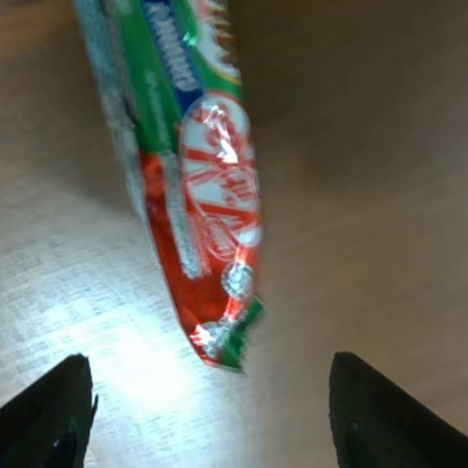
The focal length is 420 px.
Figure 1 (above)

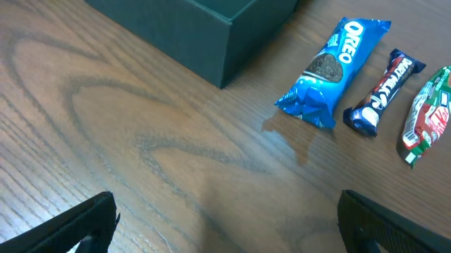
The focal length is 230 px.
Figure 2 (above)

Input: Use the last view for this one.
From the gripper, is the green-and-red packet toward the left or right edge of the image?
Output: right
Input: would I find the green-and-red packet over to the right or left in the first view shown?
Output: left
